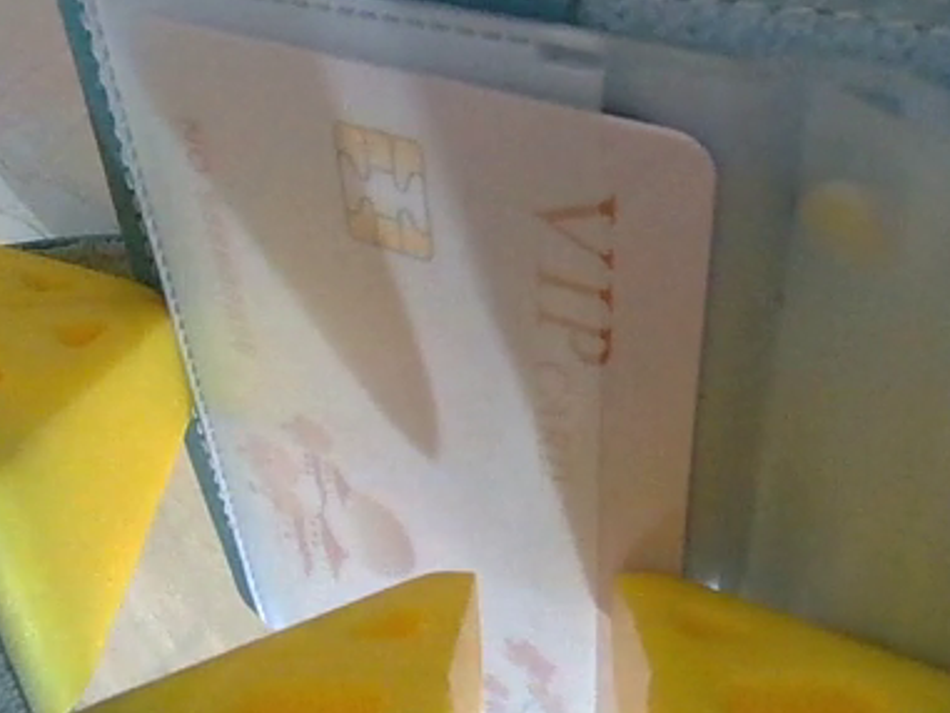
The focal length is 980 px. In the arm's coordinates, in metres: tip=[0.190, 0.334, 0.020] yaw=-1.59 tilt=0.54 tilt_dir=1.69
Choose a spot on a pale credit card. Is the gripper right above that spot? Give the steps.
Pale credit card: pixel (470, 300)
Going straight down, the gripper lands at: (564, 598)
Error right in the picture ~ -0.009 m
Error up in the picture ~ 0.032 m
Picture right, in the arm's axes = (cos(yaw), sin(yaw)) = (cos(-1.59), sin(-1.59)) = (-0.019, -1.000)
Picture up, in the arm's axes = (-sin(yaw), cos(yaw)) = (1.000, -0.019)
Move = error right * picture right + error up * picture up = -0.009 * (-0.019, -1.000) + 0.032 * (1.000, -0.019) = (0.032, 0.008) m
New position = tip + move = (0.190, 0.334) + (0.032, 0.008) = (0.222, 0.342) m
Length of the move = sqrt(0.032**2 + 0.008**2) = 0.033 m
Lined up (within 0.02 m)? 0.033 >= 0.02, so no
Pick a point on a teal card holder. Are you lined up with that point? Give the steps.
Teal card holder: pixel (943, 26)
Going straight down, the gripper lands at: (564, 598)
Error right in the picture ~ 0.024 m
Error up in the picture ~ 0.059 m
Picture right, in the arm's axes = (cos(yaw), sin(yaw)) = (cos(-1.59), sin(-1.59)) = (-0.019, -1.000)
Picture up, in the arm's axes = (-sin(yaw), cos(yaw)) = (1.000, -0.019)
Move = error right * picture right + error up * picture up = 0.024 * (-0.019, -1.000) + 0.059 * (1.000, -0.019) = (0.059, -0.025) m
New position = tip + move = (0.190, 0.334) + (0.059, -0.025) = (0.249, 0.309) m
Length of the move = sqrt(0.059**2 + (-0.025)**2) = 0.064 m
Lined up (within 0.02 m)? 0.064 >= 0.02, so no
